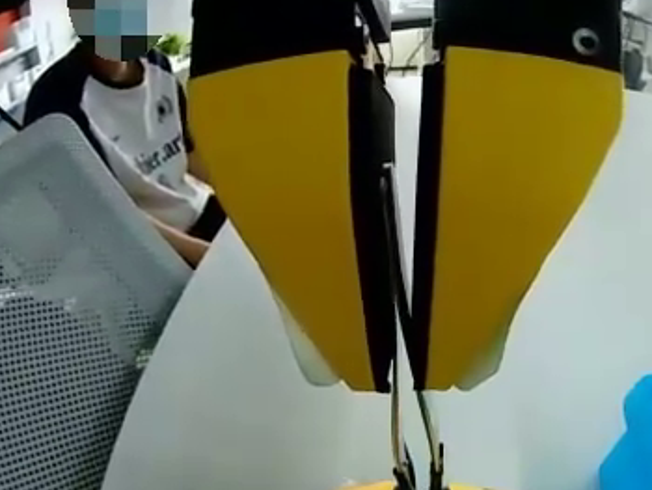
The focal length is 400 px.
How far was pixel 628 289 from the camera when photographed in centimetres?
16.9

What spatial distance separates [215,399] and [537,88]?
182 millimetres

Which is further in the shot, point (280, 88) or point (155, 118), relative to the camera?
point (155, 118)

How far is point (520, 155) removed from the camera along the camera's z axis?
0.038 metres

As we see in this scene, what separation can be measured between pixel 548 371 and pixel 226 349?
0.160 meters

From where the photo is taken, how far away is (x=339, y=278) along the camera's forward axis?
50 millimetres

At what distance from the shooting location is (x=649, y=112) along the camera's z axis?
1.389 ft

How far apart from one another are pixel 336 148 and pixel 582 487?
14.3 centimetres

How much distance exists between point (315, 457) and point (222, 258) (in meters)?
0.167

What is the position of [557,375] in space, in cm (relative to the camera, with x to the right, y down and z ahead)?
(9.9, 5.5, 14.1)

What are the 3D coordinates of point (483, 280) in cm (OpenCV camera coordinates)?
(1.9, 0.4, 4.5)

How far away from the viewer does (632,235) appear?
0.205m

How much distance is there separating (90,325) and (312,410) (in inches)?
5.77

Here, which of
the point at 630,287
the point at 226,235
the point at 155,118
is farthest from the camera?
the point at 155,118

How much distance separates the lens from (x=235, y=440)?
0.504ft

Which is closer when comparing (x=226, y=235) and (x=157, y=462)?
(x=157, y=462)

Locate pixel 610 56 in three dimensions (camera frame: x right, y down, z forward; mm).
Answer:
(30, -23, 33)

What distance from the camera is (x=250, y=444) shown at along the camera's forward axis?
15.1cm

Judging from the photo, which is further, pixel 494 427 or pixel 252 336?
pixel 252 336

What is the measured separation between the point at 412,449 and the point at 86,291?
0.660 feet

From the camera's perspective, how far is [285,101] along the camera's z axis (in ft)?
0.141

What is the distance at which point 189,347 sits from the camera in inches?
8.16

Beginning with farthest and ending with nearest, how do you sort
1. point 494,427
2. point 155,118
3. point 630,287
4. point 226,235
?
point 155,118
point 226,235
point 630,287
point 494,427
